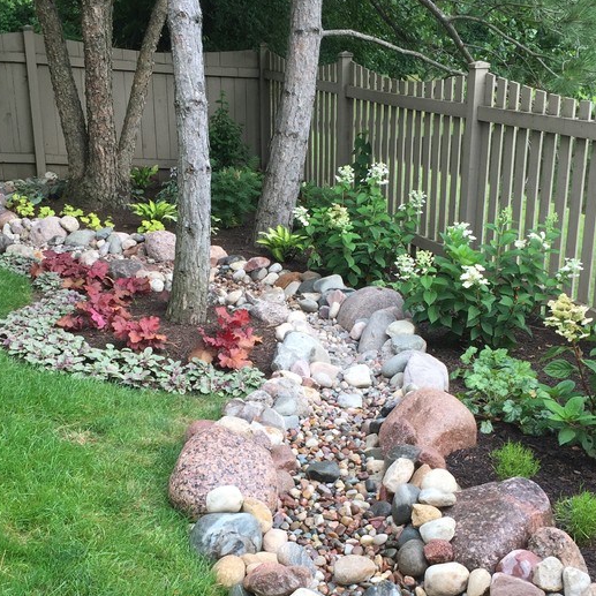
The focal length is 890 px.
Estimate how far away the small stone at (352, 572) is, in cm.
326.4
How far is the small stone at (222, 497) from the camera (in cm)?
343.6
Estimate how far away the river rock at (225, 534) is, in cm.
329.9
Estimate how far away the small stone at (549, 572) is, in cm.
303.7
